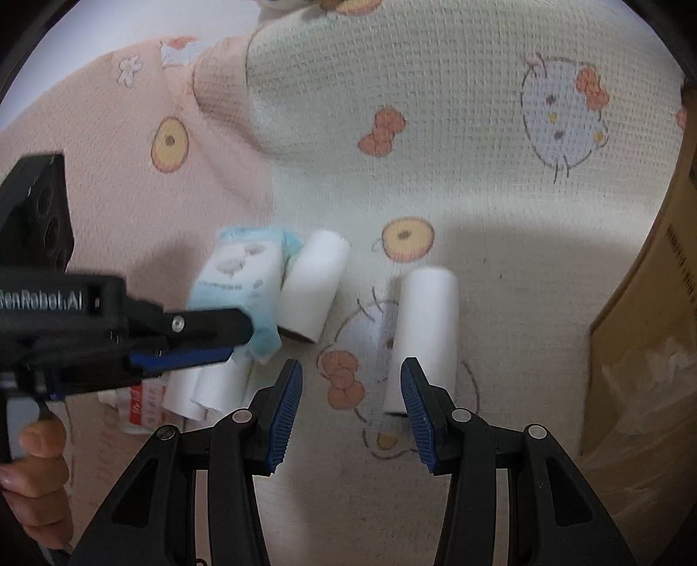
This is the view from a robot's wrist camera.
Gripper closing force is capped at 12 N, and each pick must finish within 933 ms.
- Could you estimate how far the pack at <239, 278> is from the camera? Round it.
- About 19 centimetres
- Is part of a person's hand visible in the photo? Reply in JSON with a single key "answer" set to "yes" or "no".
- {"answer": "yes"}
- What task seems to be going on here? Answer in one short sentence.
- A gripper seems to be about to pick up a white cylinder from a patterned cloth.
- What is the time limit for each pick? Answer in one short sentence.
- Each pick must finish within 933 ms.
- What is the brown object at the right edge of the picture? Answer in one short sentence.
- It looks like a cardboard box.
